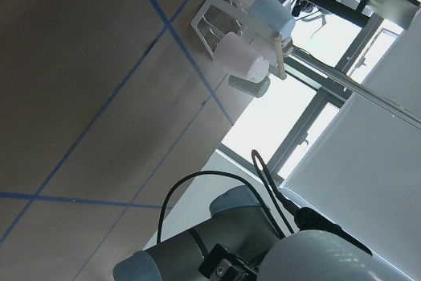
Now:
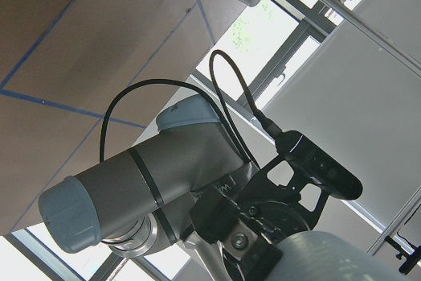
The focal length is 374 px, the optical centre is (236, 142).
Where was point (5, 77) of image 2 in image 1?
[41, 185]
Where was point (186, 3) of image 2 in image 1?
[201, 98]
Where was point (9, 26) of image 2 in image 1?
[44, 145]
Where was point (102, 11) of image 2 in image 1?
[124, 118]
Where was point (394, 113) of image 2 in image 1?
out of view
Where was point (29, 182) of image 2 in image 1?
[62, 273]
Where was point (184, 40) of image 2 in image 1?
[202, 127]
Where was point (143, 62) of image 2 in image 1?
[165, 152]
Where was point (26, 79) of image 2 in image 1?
[59, 184]
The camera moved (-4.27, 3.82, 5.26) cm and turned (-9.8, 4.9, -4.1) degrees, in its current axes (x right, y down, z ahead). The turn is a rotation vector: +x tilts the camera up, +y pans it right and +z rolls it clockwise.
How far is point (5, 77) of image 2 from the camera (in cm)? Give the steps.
Same point in image 1: (41, 185)
Lens distortion: small
Without the rotation = (41, 185) rotated by (9.8, -4.9, 4.1) degrees = (-2, 105)
Parallax in y = 105 - 77 = 28 px
Pixels from centre = 105 - 142 = -37 px
Depth = (focal length * move down - pixels from centre * move ahead) / parallax = (374 * 3.82 - (-37) * 5.26) / 28 = (1428.68 - (-194.62)) / 28 = 1623.3 / 28 = 58.0 cm
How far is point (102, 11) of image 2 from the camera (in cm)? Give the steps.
Same point in image 1: (124, 118)
Lens distortion: small
Without the rotation = (124, 118) rotated by (9.8, -4.9, 4.1) degrees = (89, 41)
Parallax in y = 41 - 11 = 30 px
Pixels from centre = 41 - 142 = -101 px
Depth = (focal length * move down - pixels from centre * move ahead) / parallax = (374 * 3.82 - (-101) * 5.26) / 30 = (1428.68 - (-531.26)) / 30 = 1959.94 / 30 = 65.3 cm
